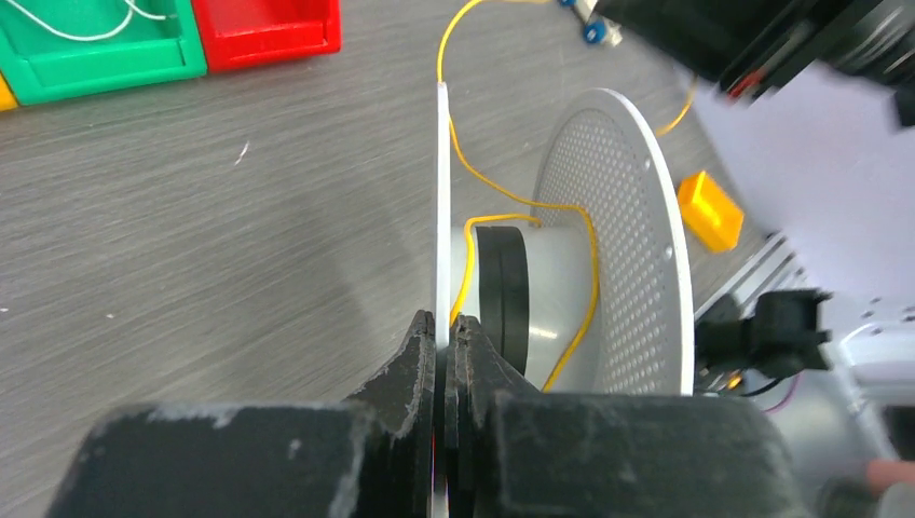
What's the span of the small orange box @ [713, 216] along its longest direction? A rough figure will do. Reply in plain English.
0.12 metres end to end.
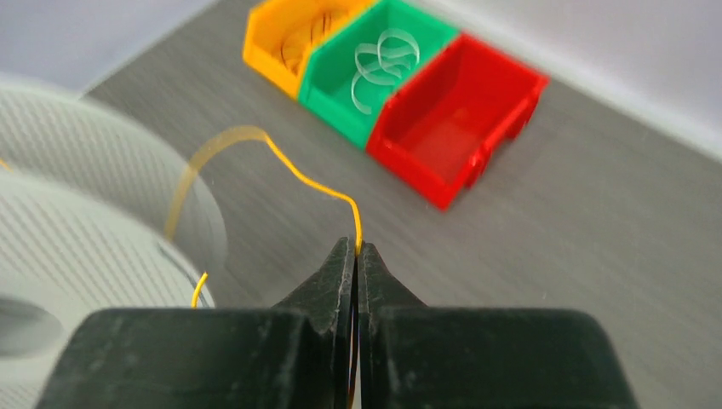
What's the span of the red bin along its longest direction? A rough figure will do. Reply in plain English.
0.18 metres end to end.
